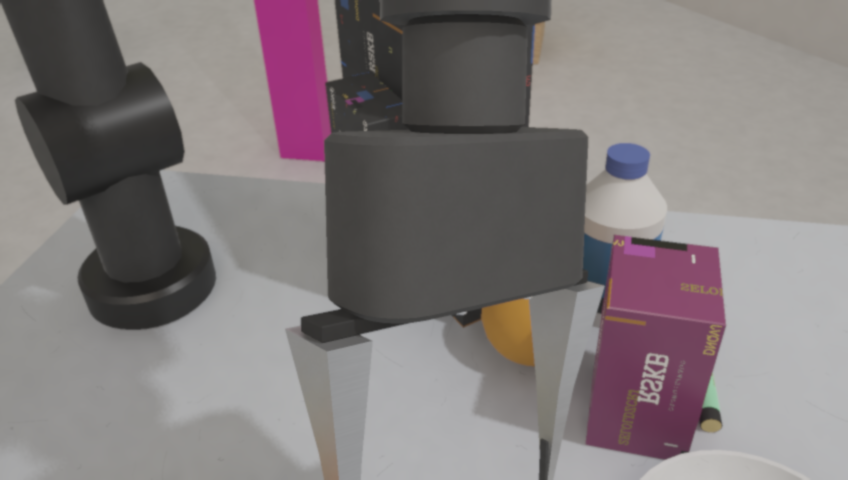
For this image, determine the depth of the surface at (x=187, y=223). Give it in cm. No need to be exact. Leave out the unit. 71
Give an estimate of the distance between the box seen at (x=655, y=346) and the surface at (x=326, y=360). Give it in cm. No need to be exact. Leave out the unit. 25
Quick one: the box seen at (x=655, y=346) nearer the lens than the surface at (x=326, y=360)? Nope
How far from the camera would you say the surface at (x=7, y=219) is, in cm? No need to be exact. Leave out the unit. 232
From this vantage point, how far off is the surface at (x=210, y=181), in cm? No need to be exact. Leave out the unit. 78
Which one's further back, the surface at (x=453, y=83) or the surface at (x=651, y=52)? surface at (x=651, y=52)
